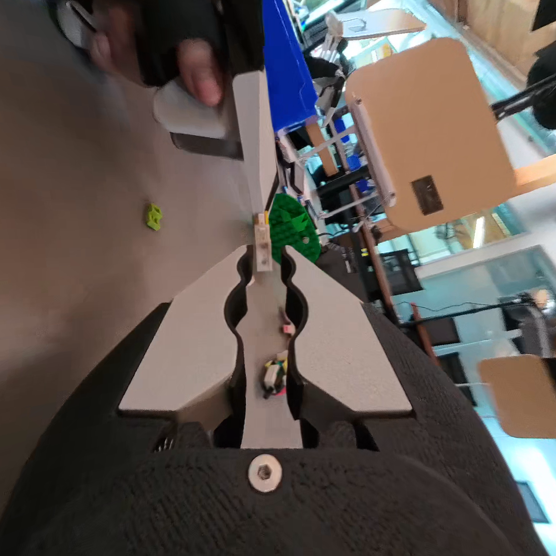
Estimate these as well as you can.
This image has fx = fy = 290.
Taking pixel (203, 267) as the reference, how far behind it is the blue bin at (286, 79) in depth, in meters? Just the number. 0.10
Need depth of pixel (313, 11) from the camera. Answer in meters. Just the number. 4.36
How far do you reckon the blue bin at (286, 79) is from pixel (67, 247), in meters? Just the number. 0.30
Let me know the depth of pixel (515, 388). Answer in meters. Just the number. 1.30
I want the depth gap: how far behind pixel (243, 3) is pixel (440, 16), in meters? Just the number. 4.56
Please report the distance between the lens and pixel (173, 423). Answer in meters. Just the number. 0.06
